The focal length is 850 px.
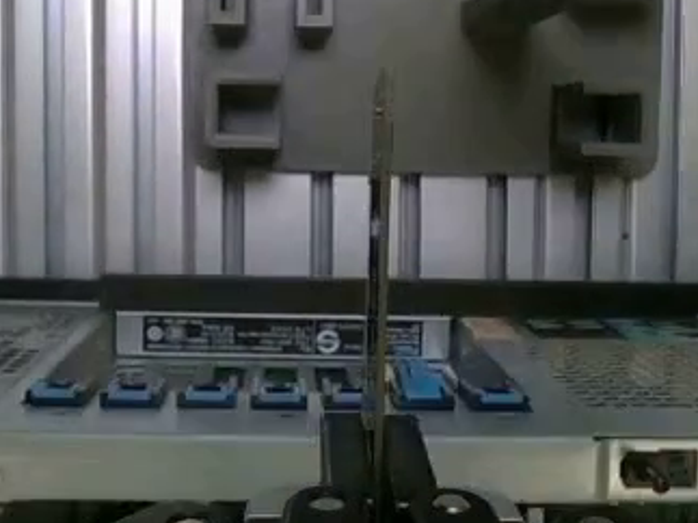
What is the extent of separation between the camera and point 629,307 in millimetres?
379

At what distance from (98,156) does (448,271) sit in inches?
6.49

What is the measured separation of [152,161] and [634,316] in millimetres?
221

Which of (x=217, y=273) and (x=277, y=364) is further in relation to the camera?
(x=217, y=273)

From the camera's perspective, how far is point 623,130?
1.164 ft

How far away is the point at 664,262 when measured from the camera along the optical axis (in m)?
0.398

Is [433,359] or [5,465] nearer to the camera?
[5,465]

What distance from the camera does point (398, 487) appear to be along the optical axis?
4.84 inches

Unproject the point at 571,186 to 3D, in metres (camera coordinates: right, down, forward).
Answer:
(0.100, -0.034, 0.389)

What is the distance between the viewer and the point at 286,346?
0.368 meters

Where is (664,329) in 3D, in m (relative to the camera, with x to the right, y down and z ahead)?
(0.130, 0.027, 0.362)

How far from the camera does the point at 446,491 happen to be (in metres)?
0.121

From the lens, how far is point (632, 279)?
0.398m

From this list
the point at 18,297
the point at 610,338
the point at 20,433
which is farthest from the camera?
the point at 18,297

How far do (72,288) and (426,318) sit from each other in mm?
155

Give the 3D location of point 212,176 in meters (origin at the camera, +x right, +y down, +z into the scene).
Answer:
(-0.061, -0.038, 0.374)

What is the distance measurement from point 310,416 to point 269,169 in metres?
0.166

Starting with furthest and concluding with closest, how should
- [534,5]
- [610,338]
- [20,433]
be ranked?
[610,338] > [534,5] > [20,433]

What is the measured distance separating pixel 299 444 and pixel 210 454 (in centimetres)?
2.2

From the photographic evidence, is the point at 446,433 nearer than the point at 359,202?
Yes

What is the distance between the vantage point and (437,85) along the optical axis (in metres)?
0.372

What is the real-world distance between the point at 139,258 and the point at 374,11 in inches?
5.92

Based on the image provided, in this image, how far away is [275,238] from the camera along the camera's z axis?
0.382 meters
